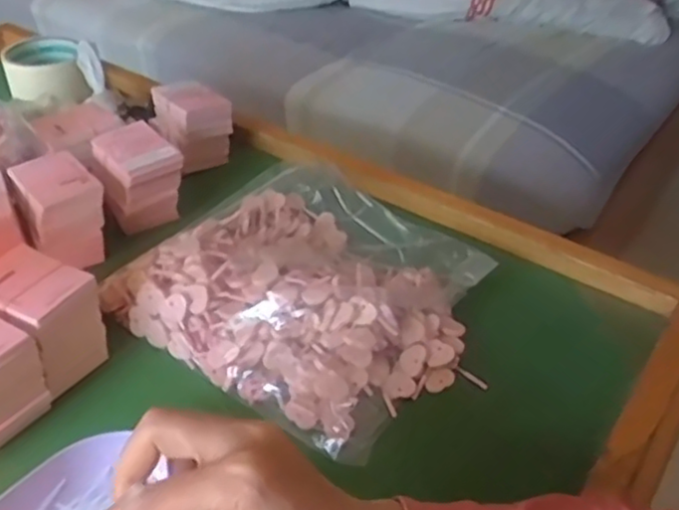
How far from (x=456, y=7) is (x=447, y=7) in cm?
1.8

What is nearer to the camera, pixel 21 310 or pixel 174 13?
pixel 21 310

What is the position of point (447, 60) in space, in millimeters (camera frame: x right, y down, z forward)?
(217, -392, 1397)

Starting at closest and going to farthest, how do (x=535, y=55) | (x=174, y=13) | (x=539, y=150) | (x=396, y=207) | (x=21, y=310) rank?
(x=21, y=310) < (x=396, y=207) < (x=539, y=150) < (x=535, y=55) < (x=174, y=13)

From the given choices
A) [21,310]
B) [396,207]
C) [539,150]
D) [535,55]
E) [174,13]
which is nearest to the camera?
[21,310]

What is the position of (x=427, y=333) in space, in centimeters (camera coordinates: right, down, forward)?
(5.9, 5.2, 46.2)

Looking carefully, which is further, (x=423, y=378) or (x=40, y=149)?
(x=40, y=149)

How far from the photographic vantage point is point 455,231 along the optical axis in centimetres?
59.1

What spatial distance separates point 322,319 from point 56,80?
438mm

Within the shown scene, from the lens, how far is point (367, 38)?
4.490 ft

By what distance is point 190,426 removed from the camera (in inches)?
11.18

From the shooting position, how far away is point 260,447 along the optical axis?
0.904 feet

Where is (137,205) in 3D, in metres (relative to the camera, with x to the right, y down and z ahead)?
(-0.161, -0.040, 0.556)

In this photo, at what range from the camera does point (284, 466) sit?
276 millimetres

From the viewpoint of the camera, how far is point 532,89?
53.39 inches

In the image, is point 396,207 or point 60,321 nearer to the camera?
point 60,321

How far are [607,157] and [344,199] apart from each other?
0.959m

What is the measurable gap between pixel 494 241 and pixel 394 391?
0.603 feet

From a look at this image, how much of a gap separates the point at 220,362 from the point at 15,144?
0.257 m

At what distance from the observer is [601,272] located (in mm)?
533

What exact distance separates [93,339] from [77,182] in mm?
130

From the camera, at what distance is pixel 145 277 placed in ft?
1.584

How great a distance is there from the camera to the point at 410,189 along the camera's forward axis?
61.0 centimetres
